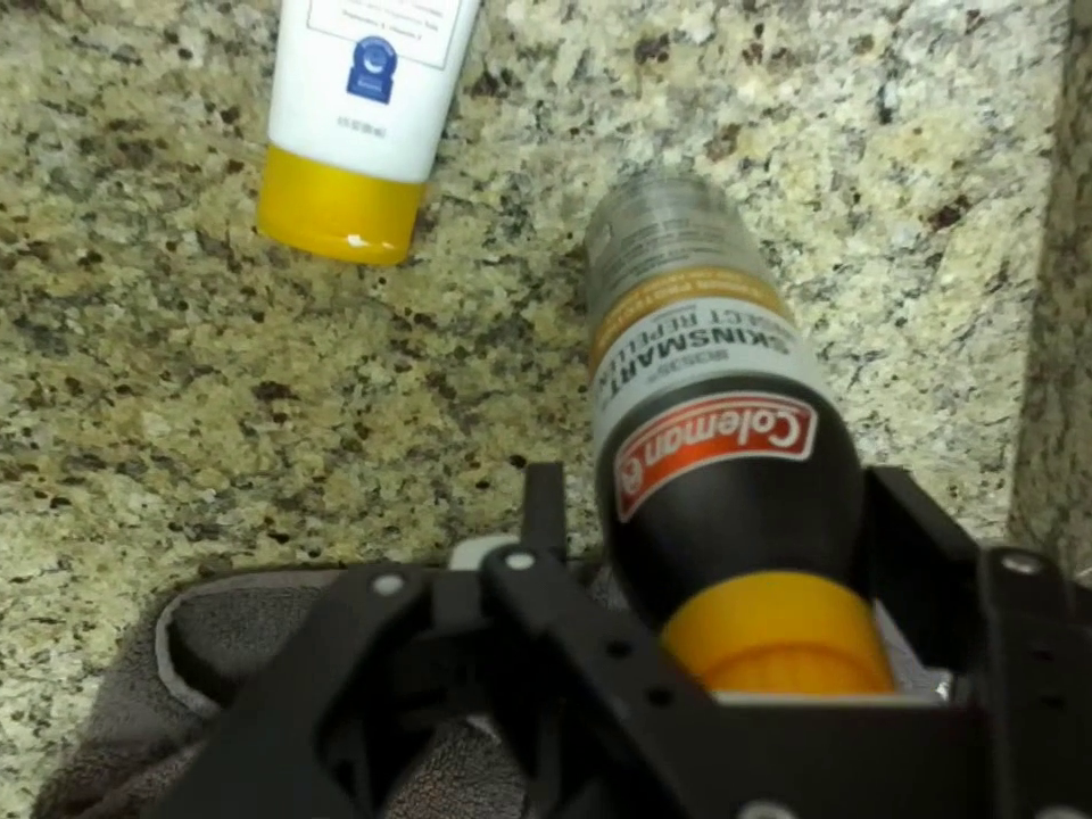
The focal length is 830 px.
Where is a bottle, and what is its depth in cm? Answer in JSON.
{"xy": [730, 479], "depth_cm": 13.6}
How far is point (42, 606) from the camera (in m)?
0.335
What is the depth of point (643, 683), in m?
0.089
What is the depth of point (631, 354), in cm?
16.8
